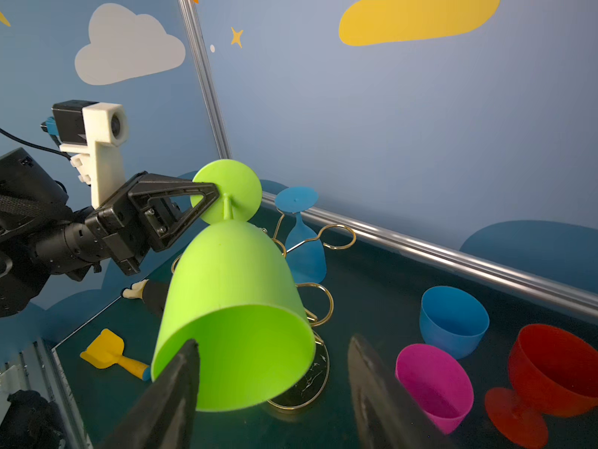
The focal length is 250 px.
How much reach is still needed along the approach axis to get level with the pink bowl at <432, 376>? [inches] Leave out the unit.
6.0
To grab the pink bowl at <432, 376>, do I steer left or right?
right
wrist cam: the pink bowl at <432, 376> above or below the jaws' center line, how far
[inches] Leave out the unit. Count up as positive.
-10.8
